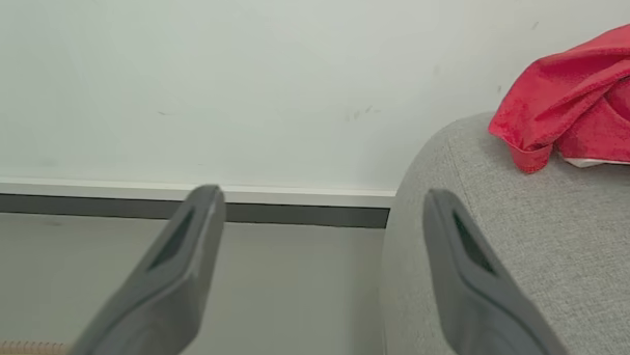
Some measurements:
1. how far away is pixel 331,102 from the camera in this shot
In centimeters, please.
It's 72.7 centimeters away.
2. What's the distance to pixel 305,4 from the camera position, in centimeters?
It's roughly 65.3 centimeters from the lens.
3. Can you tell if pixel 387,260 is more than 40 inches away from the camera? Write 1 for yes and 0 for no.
0
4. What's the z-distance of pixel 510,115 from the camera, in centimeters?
Close to 39.6 centimeters.
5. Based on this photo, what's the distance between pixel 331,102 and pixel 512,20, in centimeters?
Straight line: 26.4 centimeters.
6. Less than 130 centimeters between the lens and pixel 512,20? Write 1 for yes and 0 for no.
1
